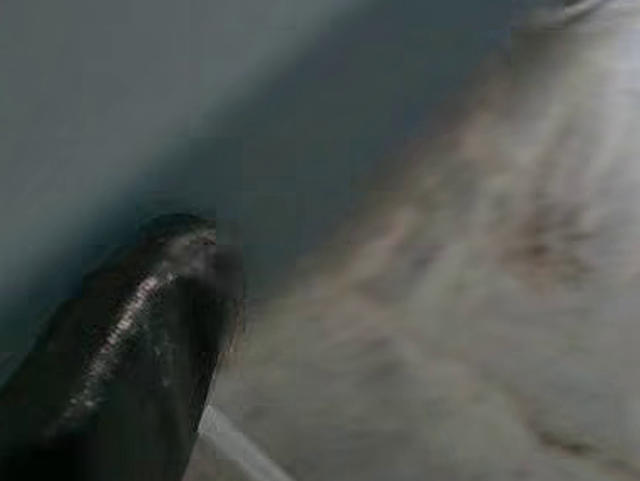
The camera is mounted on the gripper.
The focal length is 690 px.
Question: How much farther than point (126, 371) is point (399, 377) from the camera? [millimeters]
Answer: 840 mm

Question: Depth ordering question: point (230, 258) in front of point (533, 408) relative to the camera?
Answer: yes

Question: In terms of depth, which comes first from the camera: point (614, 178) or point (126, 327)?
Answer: point (126, 327)

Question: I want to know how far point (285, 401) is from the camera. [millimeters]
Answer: 951 mm

